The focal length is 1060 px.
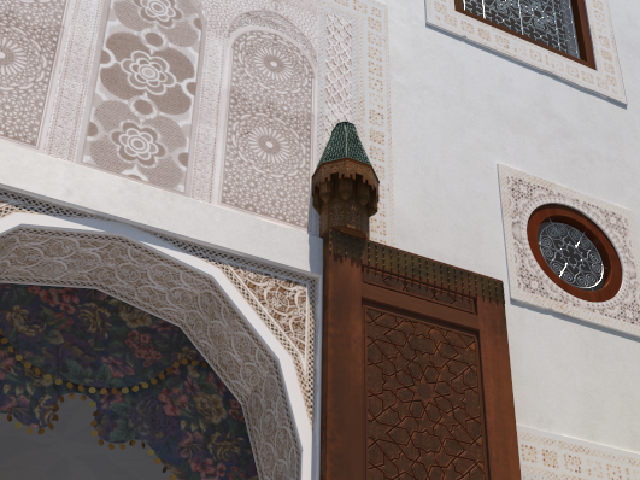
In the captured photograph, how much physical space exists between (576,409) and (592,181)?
1.00 metres

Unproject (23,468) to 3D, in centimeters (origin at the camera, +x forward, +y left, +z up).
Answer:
(468, 130, -101)

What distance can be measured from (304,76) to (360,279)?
784 millimetres

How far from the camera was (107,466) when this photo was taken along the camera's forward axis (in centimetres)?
485

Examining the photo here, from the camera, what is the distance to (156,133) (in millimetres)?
2972

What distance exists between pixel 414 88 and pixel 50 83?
1.23 m

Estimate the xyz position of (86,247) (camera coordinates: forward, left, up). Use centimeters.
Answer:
(275, 59, -2)

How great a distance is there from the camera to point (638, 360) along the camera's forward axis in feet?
10.9

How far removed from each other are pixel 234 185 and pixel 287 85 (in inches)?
18.8

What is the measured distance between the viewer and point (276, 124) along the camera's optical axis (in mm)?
3193

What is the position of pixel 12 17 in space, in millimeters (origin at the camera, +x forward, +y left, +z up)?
(2987, 818, 588)

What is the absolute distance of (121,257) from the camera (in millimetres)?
2795

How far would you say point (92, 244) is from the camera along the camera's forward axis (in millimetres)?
2738

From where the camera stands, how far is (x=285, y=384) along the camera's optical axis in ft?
8.77

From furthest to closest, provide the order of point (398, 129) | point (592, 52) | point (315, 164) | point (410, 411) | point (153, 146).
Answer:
point (592, 52) > point (398, 129) > point (315, 164) > point (153, 146) > point (410, 411)

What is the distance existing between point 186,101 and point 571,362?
4.52ft

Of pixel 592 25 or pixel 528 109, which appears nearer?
pixel 528 109

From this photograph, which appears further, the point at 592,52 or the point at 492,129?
the point at 592,52

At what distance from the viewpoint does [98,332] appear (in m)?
2.86

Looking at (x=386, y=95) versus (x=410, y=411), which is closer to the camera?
(x=410, y=411)

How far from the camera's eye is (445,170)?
342 centimetres

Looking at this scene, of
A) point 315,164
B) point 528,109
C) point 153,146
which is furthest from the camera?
point 528,109

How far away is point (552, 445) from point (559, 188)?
1033mm
